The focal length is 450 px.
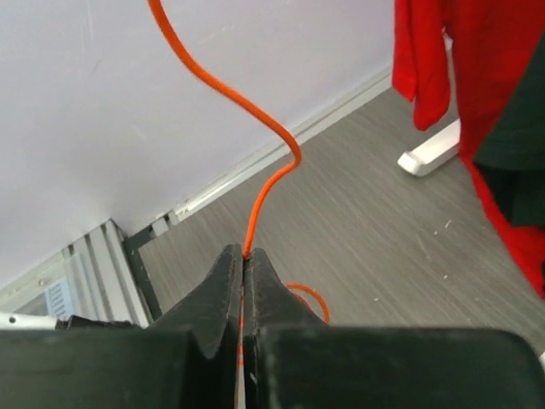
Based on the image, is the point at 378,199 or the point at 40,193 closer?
the point at 378,199

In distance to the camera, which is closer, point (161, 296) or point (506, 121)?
point (506, 121)

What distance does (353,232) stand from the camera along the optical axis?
21.11 inches

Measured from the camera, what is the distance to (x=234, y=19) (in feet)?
1.978

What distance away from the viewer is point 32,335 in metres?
0.033

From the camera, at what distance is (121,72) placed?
572 mm

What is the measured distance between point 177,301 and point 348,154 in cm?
30.1

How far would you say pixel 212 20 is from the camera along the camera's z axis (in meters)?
0.589

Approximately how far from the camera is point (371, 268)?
0.499 m

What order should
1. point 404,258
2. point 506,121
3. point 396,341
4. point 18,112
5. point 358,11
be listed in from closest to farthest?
point 396,341 < point 506,121 < point 404,258 < point 18,112 < point 358,11

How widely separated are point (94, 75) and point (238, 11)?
21.0cm

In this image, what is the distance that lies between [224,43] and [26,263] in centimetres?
44.6

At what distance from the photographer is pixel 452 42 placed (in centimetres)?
40.2

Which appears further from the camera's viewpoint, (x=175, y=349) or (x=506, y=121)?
(x=506, y=121)

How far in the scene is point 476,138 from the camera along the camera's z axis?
0.491m

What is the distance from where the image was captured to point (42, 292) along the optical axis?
2.093ft

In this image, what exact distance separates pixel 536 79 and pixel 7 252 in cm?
68.4

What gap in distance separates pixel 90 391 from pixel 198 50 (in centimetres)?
62.2

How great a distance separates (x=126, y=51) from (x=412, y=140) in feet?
1.276

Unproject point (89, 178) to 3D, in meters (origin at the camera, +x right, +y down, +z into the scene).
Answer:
(-0.267, -0.038, 0.636)

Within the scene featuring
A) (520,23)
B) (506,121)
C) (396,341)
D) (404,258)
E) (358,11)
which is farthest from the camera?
(358,11)

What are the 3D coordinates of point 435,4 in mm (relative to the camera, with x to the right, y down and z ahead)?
(131, -161, 364)

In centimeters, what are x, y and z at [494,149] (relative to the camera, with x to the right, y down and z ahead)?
(11.6, -2.9, 23.9)
